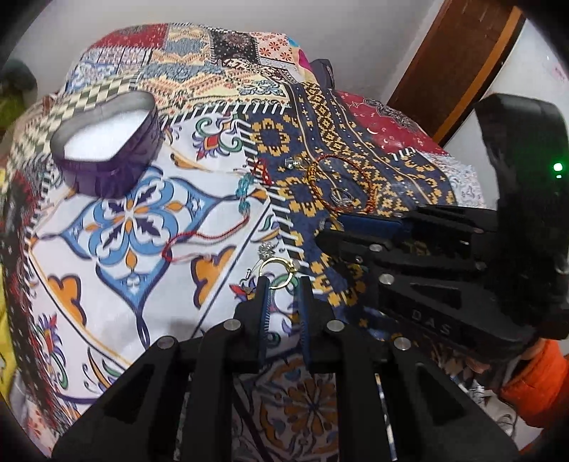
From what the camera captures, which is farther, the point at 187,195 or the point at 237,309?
the point at 187,195

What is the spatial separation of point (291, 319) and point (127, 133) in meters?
0.17

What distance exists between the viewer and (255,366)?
0.06 meters

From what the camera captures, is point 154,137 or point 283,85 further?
point 283,85

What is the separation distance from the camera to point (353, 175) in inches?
7.72

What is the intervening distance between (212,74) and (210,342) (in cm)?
26.4

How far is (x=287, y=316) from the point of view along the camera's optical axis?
0.12 m

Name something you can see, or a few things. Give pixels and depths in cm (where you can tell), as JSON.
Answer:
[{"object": "patterned bedspread", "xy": [149, 220], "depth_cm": 11.4}, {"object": "gold ring", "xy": [278, 273]}]

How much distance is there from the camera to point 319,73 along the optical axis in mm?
1218

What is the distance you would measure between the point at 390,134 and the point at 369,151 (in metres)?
0.05

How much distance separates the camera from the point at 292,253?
140mm

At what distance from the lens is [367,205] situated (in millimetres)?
178

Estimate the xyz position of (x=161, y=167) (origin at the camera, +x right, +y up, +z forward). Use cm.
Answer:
(-9.1, 4.5, 13.8)

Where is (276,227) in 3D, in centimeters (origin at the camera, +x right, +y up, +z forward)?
(-0.6, 0.1, 14.7)

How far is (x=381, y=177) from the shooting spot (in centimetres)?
18.4

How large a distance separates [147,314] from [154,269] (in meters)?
0.03

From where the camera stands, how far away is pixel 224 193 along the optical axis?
144 millimetres

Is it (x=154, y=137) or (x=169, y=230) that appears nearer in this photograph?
(x=169, y=230)
